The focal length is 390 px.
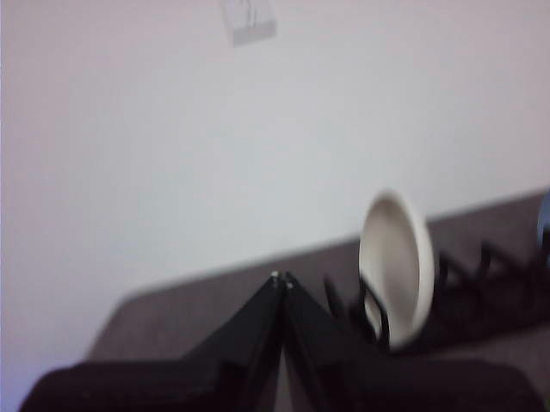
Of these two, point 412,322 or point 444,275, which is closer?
point 412,322

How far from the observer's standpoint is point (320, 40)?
2.463 ft

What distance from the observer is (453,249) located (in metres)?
0.703

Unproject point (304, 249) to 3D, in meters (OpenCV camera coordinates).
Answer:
(0.063, 0.094, 0.832)

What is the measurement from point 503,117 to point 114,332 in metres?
0.883

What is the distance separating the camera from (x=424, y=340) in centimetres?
47.8

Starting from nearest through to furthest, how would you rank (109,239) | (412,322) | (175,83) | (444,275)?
(412,322), (444,275), (175,83), (109,239)

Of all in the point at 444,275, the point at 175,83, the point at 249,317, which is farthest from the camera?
the point at 175,83

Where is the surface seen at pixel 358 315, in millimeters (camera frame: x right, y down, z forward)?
(118, 154, 550)

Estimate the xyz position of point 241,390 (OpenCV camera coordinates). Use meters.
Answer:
(-0.006, 0.033, 0.070)

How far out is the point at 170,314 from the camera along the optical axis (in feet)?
2.353

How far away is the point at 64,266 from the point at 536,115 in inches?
40.75

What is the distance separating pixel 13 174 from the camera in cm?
76.2

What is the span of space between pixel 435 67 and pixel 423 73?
2.7cm

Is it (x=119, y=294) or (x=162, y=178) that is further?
(x=119, y=294)

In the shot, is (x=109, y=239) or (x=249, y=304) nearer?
(x=249, y=304)

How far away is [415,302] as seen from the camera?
0.431 m

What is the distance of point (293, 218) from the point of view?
0.825 m

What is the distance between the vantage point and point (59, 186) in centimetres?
77.2

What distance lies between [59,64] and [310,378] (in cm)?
81.7

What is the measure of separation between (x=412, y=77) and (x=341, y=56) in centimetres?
15.3

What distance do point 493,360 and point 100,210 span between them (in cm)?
71.0

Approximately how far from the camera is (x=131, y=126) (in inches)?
29.85
